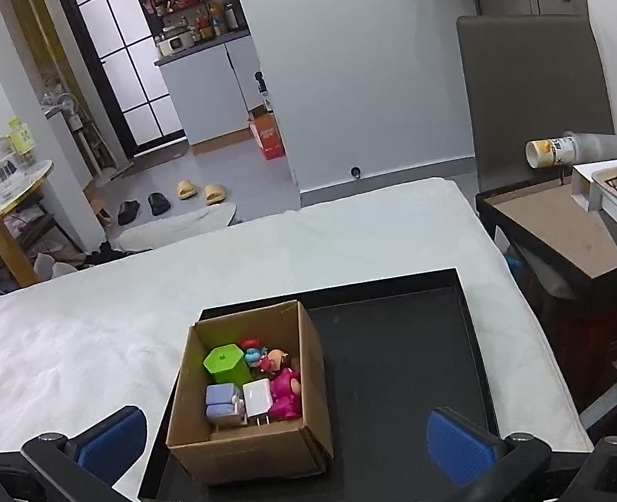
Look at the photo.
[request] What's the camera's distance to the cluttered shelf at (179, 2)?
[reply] 271 centimetres.
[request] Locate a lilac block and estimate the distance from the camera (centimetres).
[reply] (221, 397), 49 centimetres
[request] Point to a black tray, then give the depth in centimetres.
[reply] (396, 375), 52 centimetres
